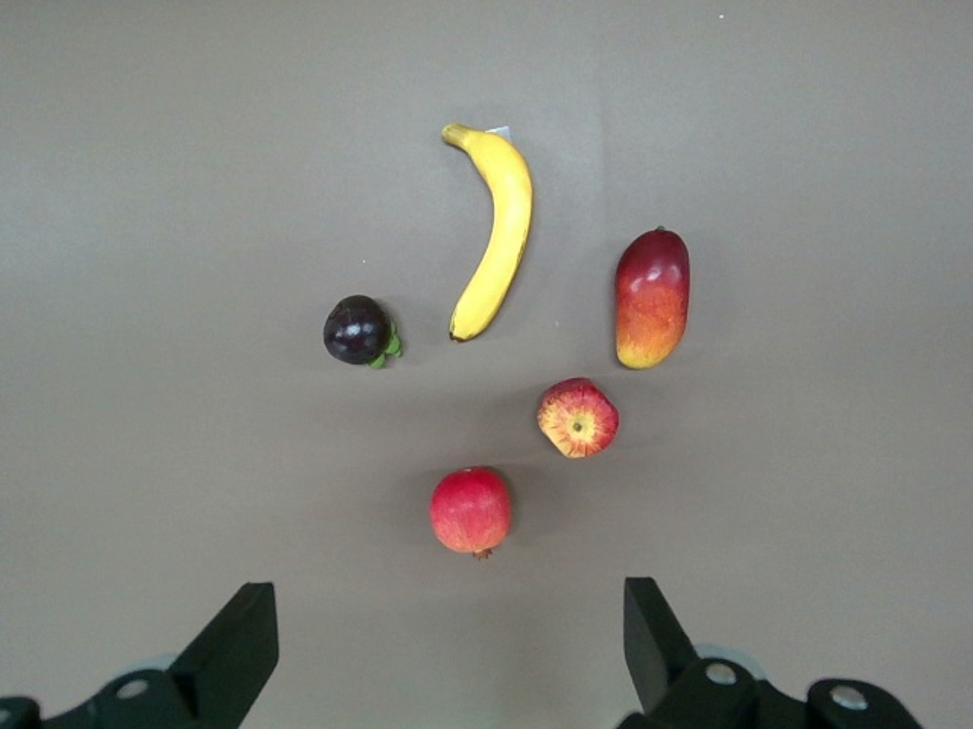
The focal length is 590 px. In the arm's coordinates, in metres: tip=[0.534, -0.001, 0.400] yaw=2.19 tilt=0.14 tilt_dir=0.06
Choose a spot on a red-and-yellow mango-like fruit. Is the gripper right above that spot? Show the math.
Red-and-yellow mango-like fruit: at (654, 265)
Spot straight below the gripper: (511, 349)
Gap right in the image ≈ 0.120 m
Gap up in the image ≈ 0.079 m
Image right, in the arm's axes = (cos(yaw), sin(yaw)) = (cos(2.19), sin(2.19)) = (-0.580, 0.814)
Image up, in the arm's axes = (-sin(yaw), cos(yaw)) = (-0.814, -0.580)
Move = gap right × image right + gap up × image up = 0.120 × (-0.580, 0.814) + 0.079 × (-0.814, -0.580) = (-0.134, 0.052) m
Goal = tip + move = (0.534, -0.001) + (-0.134, 0.052) = (0.400, 0.051) m
Distance to move = √((-0.134)² + 0.052²) = 0.144 m
Lined up (within 0.02 m)? 0.144 ≥ 0.02, so no
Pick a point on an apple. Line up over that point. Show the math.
Apple: at (575, 413)
Spot straight below the gripper: (511, 349)
Gap right in the image ≈ 0.057 m
Gap up in the image ≈ -0.046 m
Image right, in the arm's axes = (cos(yaw), sin(yaw)) = (cos(2.19), sin(2.19)) = (-0.580, 0.814)
Image up, in the arm's axes = (-sin(yaw), cos(yaw)) = (-0.814, -0.580)
Move = gap right × image right + gap up × image up = 0.057 × (-0.580, 0.814) + (-0.046) × (-0.814, -0.580) = (0.004, 0.073) m
Goal = tip + move = (0.534, -0.001) + (0.004, 0.073) = (0.538, 0.072) m
Distance to move = √(0.004² + 0.073²) = 0.073 m
Lined up before the move (within 0.02 m)? 0.073 ≥ 0.02, so no
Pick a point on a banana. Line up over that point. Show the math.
Banana: at (497, 160)
Spot straight below the gripper: (511, 349)
Gap right in the image ≈ -0.009 m
Gap up in the image ≈ 0.168 m
Image right, in the arm's axes = (cos(yaw), sin(yaw)) = (cos(2.19), sin(2.19)) = (-0.580, 0.814)
Image up, in the arm's axes = (-sin(yaw), cos(yaw)) = (-0.814, -0.580)
Move = gap right × image right + gap up × image up = -0.009 × (-0.580, 0.814) + 0.168 × (-0.814, -0.580) = (-0.132, -0.105) m
Goal = tip + move = (0.534, -0.001) + (-0.132, -0.105) = (0.402, -0.106) m
Distance to move = √((-0.132)² + (-0.105)²) = 0.169 m
Lined up before the move (within 0.02 m)? 0.169 ≥ 0.02, so no
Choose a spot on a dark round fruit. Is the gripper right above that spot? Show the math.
Dark round fruit: at (359, 325)
Spot straight below the gripper: (511, 349)
Gap right in the image ≈ -0.130 m
Gap up in the image ≈ 0.030 m
Image right, in the arm's axes = (cos(yaw), sin(yaw)) = (cos(2.19), sin(2.19)) = (-0.580, 0.814)
Image up, in the arm's axes = (-sin(yaw), cos(yaw)) = (-0.814, -0.580)
Move = gap right × image right + gap up × image up = -0.130 × (-0.580, 0.814) + 0.030 × (-0.814, -0.580) = (0.051, -0.123) m
Goal = tip + move = (0.534, -0.001) + (0.051, -0.123) = (0.585, -0.124) m
Distance to move = √(0.051² + (-0.123)²) = 0.133 m
Lined up (within 0.02 m)? 0.133 ≥ 0.02, so no
